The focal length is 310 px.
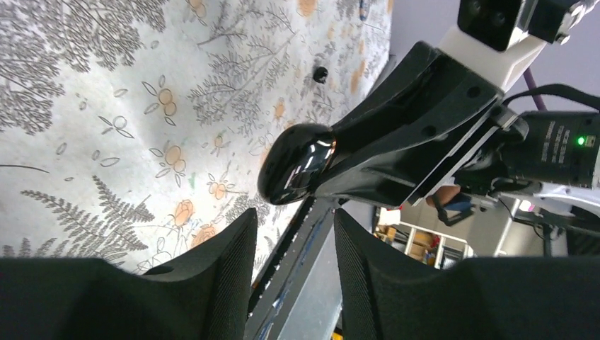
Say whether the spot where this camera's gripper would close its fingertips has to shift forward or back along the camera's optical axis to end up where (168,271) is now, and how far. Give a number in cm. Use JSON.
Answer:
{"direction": "back", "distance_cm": 7.7}

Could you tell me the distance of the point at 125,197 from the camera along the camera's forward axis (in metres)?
0.169

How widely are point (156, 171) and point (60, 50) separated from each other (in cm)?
7.8

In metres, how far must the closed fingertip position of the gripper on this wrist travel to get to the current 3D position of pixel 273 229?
0.210

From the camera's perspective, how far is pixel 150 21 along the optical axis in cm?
15.8

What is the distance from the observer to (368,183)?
206 millimetres

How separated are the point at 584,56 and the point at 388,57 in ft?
1.226

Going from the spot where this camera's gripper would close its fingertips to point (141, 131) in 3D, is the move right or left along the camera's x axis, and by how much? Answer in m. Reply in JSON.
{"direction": "left", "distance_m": 0.087}

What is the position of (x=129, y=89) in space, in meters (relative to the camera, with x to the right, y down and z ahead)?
(-0.089, -0.043, 0.156)

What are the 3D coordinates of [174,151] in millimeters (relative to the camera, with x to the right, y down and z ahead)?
(-81, -14, 193)

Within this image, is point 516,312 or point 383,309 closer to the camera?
point 516,312

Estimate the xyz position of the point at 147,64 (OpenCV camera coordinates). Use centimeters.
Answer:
(-8.3, -5.9, 16.2)

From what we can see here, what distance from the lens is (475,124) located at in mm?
184

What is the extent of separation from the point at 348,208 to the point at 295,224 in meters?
0.270

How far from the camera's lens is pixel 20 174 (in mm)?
123

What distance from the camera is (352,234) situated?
0.352 ft

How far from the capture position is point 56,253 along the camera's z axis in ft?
0.468

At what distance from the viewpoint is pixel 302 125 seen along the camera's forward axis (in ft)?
0.555

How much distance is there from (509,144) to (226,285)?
0.249 metres

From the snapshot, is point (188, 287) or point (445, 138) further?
point (445, 138)

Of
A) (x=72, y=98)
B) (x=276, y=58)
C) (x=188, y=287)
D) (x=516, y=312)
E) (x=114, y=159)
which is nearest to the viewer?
(x=516, y=312)

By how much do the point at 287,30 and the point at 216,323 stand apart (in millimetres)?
269

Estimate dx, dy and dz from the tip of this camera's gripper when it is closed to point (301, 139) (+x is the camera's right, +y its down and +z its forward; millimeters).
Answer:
(2, -36, 13)

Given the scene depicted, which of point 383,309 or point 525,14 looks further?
point 525,14

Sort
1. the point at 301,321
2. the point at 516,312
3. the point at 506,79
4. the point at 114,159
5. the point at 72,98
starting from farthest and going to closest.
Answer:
1. the point at 301,321
2. the point at 506,79
3. the point at 114,159
4. the point at 72,98
5. the point at 516,312

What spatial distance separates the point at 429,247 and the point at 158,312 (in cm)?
477.3

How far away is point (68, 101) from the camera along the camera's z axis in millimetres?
132
